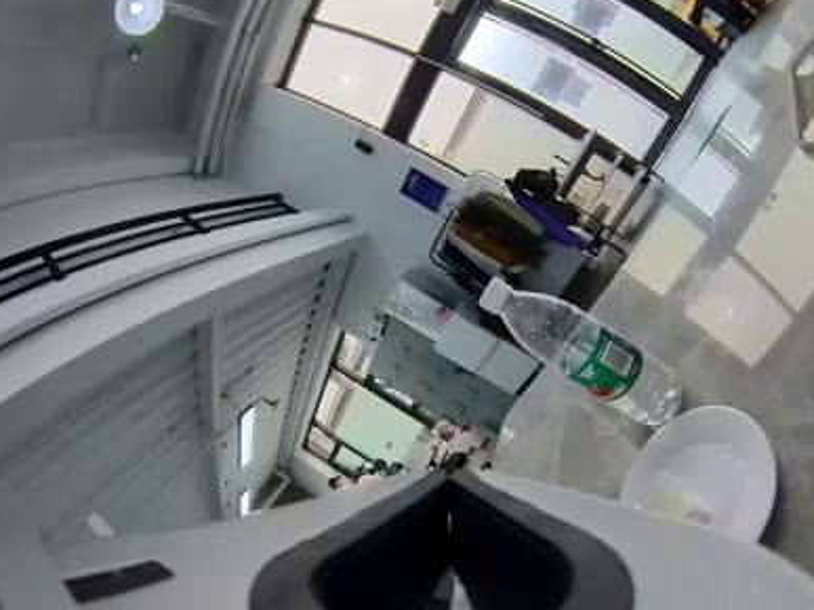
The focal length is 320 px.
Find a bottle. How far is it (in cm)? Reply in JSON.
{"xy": [556, 333], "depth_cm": 31.5}
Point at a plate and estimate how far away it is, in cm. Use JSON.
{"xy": [709, 468], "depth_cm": 22.4}
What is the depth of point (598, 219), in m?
3.040
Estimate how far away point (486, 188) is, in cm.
302.8
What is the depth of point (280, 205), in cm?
381.1
